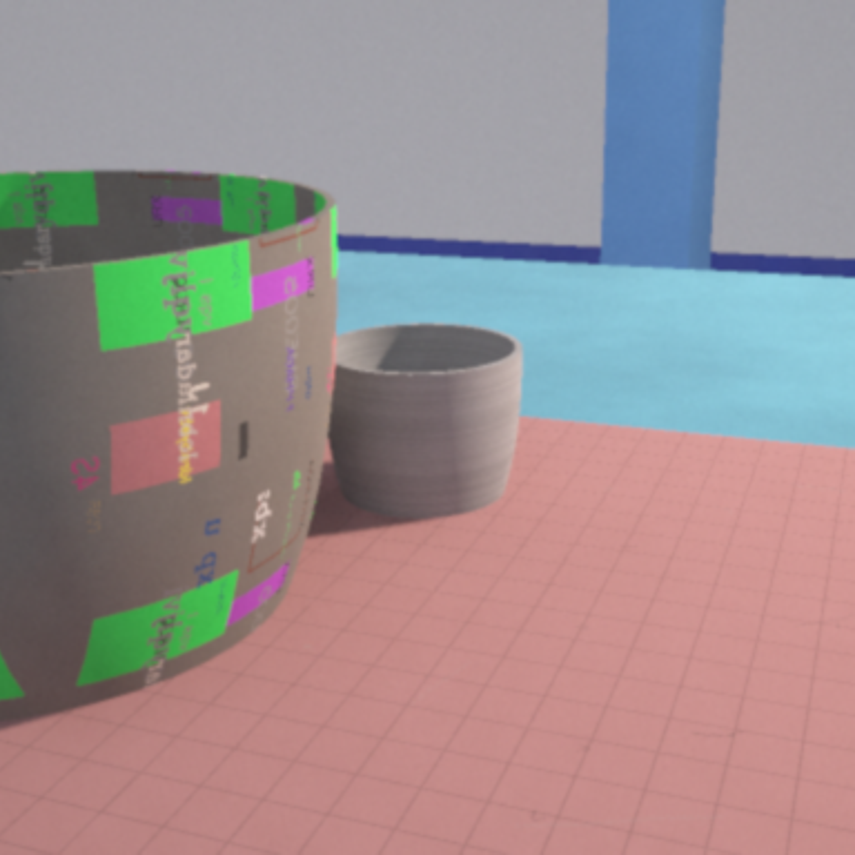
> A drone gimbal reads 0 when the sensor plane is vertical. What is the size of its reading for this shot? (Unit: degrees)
18
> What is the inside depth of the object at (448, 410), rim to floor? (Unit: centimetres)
3.3
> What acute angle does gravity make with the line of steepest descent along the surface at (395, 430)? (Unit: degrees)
4
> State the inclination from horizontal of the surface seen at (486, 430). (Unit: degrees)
86
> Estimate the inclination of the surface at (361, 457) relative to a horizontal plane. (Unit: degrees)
83
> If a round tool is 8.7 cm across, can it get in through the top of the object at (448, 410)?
no
